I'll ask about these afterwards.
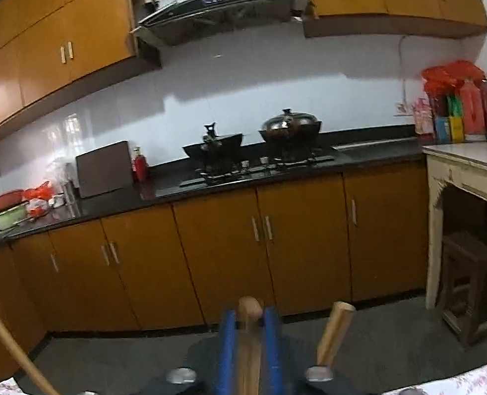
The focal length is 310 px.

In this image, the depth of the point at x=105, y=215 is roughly 1.35 meters.
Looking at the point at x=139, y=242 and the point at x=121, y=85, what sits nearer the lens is the point at x=139, y=242.
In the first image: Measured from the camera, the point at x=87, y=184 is 1.84 meters away.
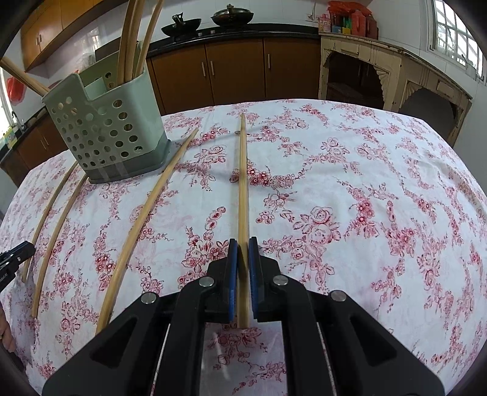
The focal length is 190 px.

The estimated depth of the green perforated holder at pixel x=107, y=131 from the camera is 0.14 meters.
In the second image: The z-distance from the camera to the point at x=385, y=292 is 0.09 meters.
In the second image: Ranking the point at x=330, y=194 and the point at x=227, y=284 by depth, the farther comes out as the point at x=330, y=194.
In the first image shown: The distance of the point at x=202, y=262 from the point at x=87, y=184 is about 1.04 meters.
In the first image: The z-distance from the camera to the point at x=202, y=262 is 1.37 meters.
